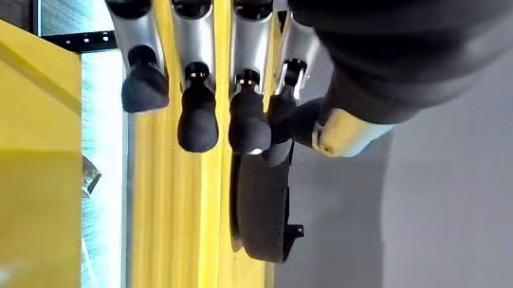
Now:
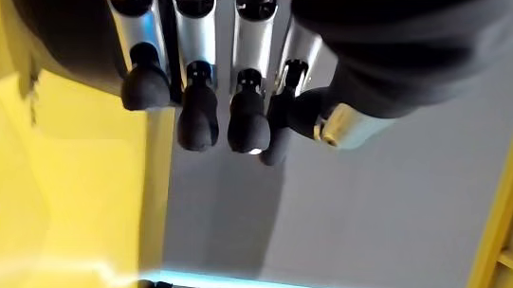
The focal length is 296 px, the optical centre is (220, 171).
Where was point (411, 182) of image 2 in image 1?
out of view
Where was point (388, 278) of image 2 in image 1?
out of view
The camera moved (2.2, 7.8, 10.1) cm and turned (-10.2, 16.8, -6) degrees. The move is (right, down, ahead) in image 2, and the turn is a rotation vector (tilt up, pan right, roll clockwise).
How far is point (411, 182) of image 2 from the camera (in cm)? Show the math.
Same point in image 1: out of view, so can't triangulate
Depth ≈ 69.9 cm
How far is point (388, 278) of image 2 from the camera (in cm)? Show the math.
Same point in image 1: out of view, so can't triangulate
Depth ≈ 75.1 cm
